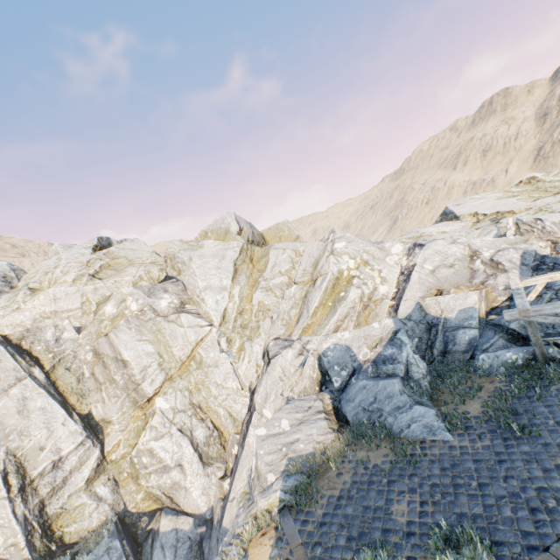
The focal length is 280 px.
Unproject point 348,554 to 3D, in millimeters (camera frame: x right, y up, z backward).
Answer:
(1431, -5714, -5832)

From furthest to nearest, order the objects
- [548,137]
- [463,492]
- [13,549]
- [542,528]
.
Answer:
[548,137]
[13,549]
[463,492]
[542,528]

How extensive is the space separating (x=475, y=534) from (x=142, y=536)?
17538 millimetres

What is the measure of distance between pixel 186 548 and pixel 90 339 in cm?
1384

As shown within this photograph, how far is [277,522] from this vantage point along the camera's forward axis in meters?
7.15

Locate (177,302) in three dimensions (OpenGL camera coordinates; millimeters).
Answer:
(-7304, -1585, -19891)

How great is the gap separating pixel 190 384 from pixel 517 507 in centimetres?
1581

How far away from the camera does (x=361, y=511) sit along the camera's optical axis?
6.66 metres

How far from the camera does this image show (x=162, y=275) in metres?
23.0

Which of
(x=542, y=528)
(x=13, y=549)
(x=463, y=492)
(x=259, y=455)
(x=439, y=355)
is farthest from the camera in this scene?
(x=13, y=549)

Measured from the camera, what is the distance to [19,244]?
3068 inches

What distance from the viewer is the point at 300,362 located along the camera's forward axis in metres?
14.2

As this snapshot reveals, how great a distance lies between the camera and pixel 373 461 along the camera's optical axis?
802cm

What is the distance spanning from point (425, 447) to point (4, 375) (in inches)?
897

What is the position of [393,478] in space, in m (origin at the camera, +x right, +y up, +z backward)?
(2.93, -5.12, -7.23)

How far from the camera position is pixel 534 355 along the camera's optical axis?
32.1 ft

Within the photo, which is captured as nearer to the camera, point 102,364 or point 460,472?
point 460,472

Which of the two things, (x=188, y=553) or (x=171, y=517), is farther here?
(x=171, y=517)

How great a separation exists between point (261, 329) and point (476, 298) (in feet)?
38.9

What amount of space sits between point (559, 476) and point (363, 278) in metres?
10.6

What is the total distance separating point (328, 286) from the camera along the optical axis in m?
15.9

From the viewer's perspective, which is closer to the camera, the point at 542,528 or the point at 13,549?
the point at 542,528

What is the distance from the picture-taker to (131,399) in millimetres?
17531
